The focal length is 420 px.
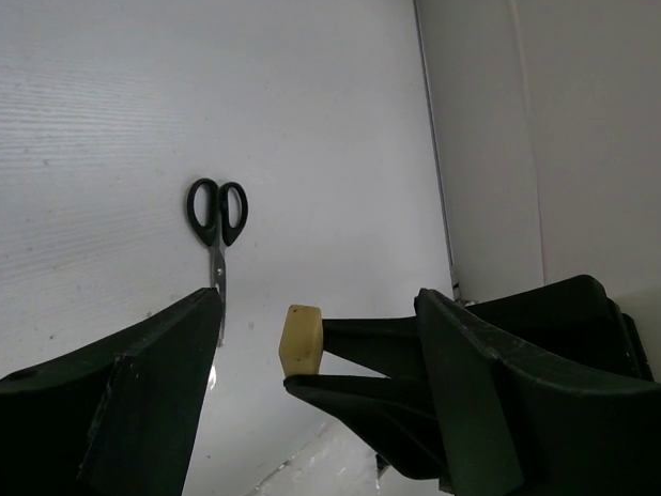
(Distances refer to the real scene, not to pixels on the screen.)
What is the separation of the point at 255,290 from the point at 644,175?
2.057ft

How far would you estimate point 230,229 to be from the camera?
0.402 m

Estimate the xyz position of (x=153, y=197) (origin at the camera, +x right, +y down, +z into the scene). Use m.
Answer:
(-0.149, -0.043, 0.352)

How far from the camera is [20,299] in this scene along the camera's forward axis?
279 millimetres

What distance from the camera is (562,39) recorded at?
671mm

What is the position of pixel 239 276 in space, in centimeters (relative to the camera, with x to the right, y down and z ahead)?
(-9.1, 2.8, 41.6)

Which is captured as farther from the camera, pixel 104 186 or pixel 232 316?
pixel 232 316

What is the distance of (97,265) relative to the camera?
316 millimetres

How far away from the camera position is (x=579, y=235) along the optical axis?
71.6 cm

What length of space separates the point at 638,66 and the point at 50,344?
2.651 feet

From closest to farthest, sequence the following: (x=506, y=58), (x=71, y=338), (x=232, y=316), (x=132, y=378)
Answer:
(x=132, y=378), (x=71, y=338), (x=232, y=316), (x=506, y=58)

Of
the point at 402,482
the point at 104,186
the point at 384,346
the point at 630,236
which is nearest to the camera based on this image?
the point at 384,346

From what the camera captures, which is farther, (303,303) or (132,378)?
(303,303)

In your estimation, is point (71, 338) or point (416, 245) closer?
point (71, 338)

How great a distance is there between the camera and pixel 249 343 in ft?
1.386

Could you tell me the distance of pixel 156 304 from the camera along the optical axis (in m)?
0.350

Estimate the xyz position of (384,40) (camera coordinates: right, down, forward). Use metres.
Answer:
(0.083, -0.321, 0.642)

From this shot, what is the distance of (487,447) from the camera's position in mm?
83

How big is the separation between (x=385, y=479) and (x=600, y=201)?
1.838 feet

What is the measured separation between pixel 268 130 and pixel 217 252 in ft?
0.491

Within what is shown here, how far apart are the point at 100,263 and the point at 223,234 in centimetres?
11.2

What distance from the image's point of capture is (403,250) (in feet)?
2.172

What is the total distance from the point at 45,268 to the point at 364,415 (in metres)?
0.247
